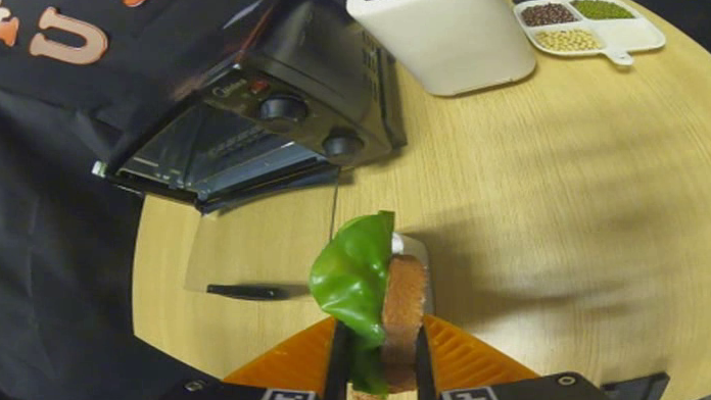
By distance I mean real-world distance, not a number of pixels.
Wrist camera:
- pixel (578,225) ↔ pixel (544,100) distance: 141 mm.
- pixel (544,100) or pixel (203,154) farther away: Pixel (203,154).
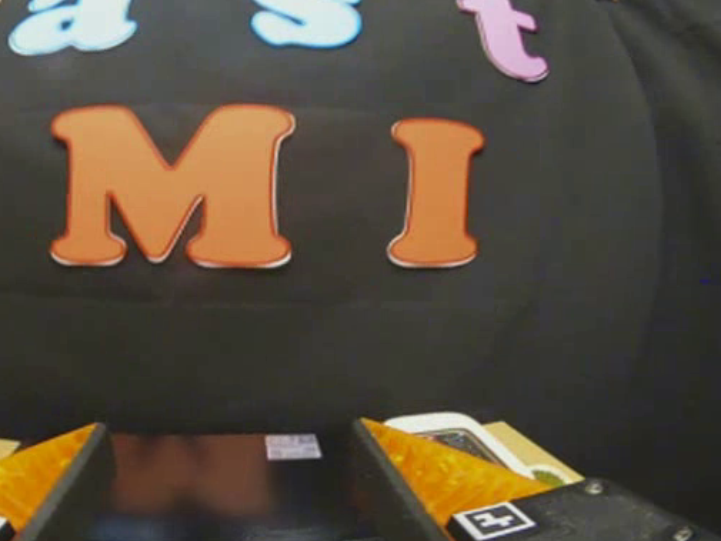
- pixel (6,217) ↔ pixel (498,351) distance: 938 mm.
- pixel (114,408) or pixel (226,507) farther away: Pixel (114,408).
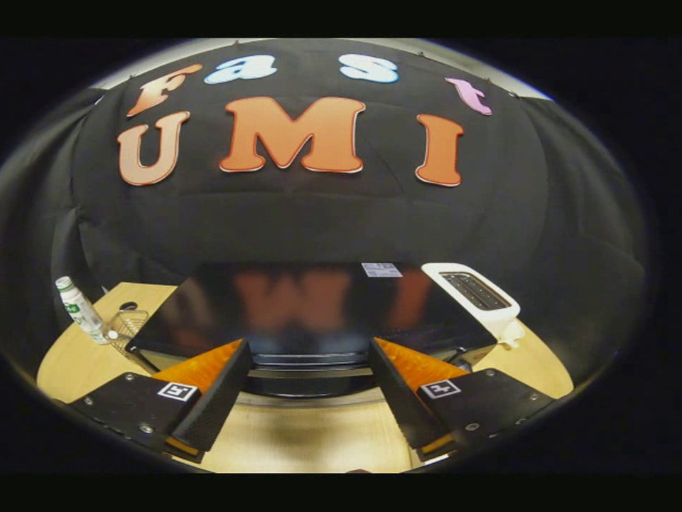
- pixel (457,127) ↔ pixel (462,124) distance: 35 mm.
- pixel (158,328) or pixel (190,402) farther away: Pixel (158,328).
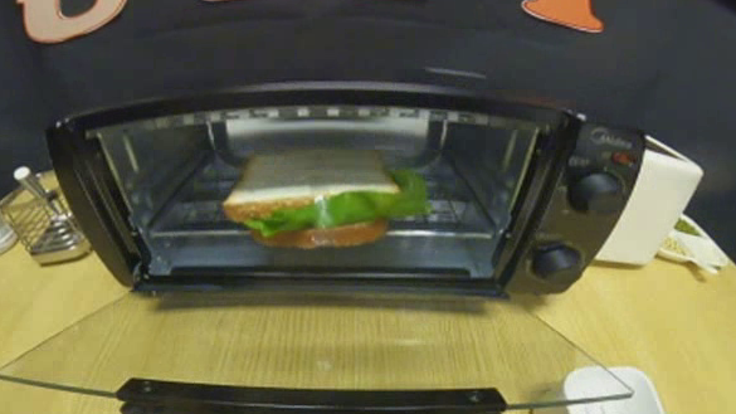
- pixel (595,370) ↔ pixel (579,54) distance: 684 mm.
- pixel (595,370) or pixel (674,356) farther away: Pixel (674,356).
